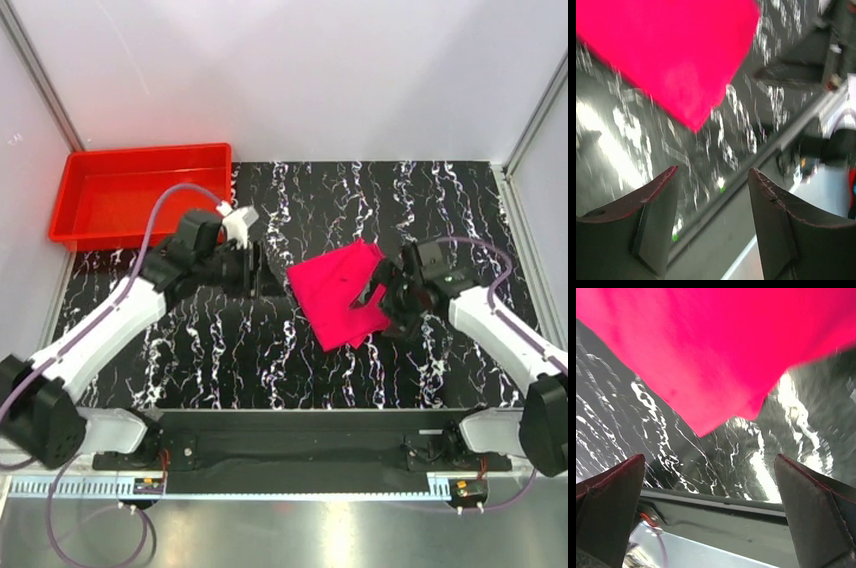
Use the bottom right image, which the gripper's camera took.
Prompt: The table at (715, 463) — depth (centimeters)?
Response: About 30.4 centimeters.

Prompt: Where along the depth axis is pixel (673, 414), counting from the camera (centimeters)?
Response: About 28.8 centimeters.

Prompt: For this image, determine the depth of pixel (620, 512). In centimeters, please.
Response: About 10.9 centimeters.

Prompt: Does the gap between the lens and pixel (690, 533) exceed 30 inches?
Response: No.

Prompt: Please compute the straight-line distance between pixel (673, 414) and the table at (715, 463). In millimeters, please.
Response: About 85 millimeters.

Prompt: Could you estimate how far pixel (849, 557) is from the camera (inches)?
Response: About 2.8 inches.

